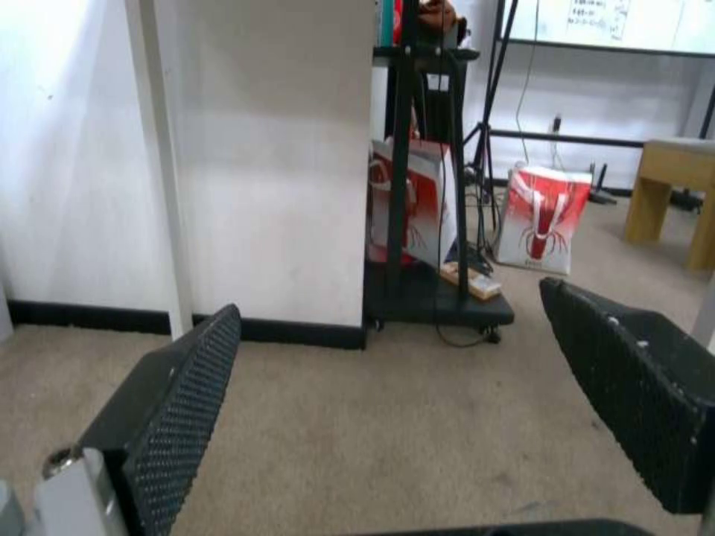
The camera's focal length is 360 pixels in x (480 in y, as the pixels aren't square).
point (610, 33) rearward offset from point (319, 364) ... 143.1 cm
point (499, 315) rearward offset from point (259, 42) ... 23.4 cm
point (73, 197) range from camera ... 84.3 cm
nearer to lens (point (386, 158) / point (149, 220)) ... point (149, 220)
